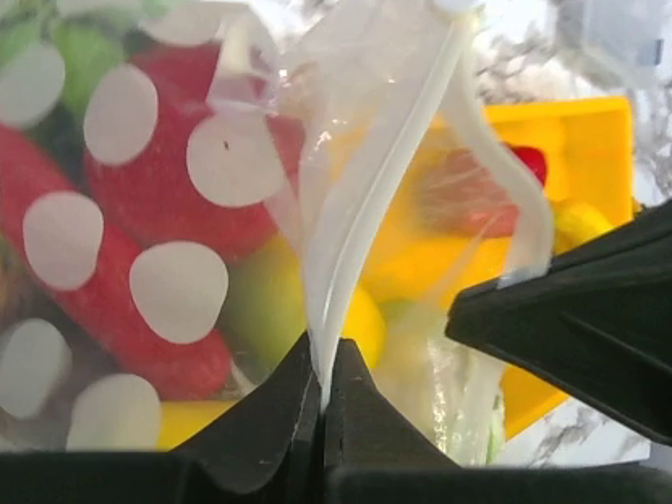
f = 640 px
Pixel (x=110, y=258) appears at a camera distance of 190 millimeters.
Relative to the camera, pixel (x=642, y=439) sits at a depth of 804 millimeters.
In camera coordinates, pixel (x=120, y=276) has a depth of 188 millimeters.
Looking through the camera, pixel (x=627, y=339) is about 193 millimeters away.
